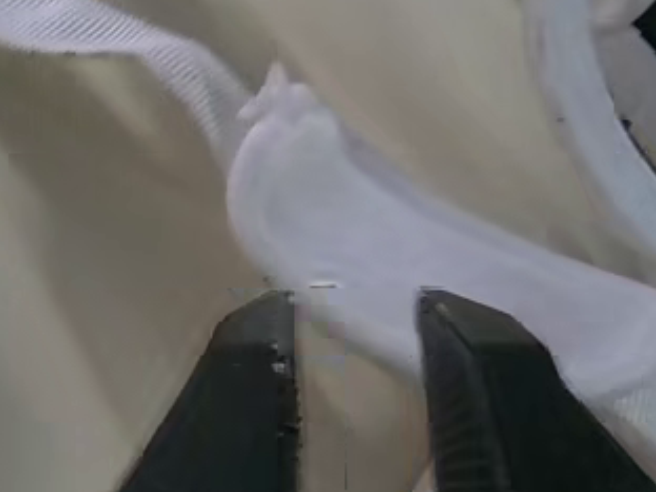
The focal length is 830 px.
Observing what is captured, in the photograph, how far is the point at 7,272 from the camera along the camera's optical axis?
0.119 meters

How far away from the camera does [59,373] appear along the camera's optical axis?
0.118 meters

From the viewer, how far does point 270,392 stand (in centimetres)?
7.4

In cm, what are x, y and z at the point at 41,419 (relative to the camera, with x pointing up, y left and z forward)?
(-2.4, 4.0, 11.3)

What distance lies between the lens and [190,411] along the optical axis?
0.236 ft

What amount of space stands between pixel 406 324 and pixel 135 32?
0.060 meters

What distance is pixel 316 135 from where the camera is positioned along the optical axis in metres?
0.123

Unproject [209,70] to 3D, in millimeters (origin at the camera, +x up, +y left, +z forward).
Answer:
(27, 18, 127)

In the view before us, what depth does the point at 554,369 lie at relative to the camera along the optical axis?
0.078 meters

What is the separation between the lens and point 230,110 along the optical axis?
0.124 m

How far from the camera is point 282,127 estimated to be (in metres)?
0.121

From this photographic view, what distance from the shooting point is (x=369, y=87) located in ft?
0.638

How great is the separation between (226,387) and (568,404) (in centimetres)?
3.0

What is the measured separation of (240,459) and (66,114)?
3.44 inches

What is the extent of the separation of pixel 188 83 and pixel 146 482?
0.074 meters

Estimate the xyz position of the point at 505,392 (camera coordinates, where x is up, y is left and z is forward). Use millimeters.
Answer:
(-13, -15, 72)
